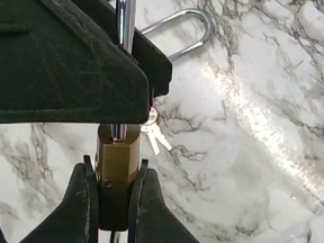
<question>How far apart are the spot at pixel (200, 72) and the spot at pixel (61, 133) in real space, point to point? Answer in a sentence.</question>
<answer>In the real scene, the spot at pixel (200, 72) and the spot at pixel (61, 133) are separated by 6.2 inches, point to point.</answer>
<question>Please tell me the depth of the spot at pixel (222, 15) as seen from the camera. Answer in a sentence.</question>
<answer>The spot at pixel (222, 15) sits 16.9 inches from the camera.</answer>
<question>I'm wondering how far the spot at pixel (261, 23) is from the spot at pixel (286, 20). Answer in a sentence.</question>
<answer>The straight-line distance between the spot at pixel (286, 20) and the spot at pixel (261, 23) is 0.9 inches.</answer>
